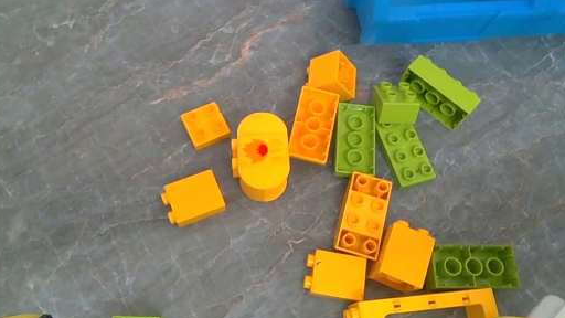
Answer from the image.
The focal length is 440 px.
(1) Given the small orange lego at x=205, y=124, is the orange brick at x=402, y=265 down or up from it in the picture?
Solution: down
(2) Moving the orange brick at x=402, y=265 horizontally to reach the small orange lego at x=205, y=124: right or left?
Solution: left
(3) Is the small orange lego at x=205, y=124 wider than 0.02 m in width?
Solution: yes
(4) Is the orange brick at x=402, y=265 broader than 0.063 m?
Solution: no
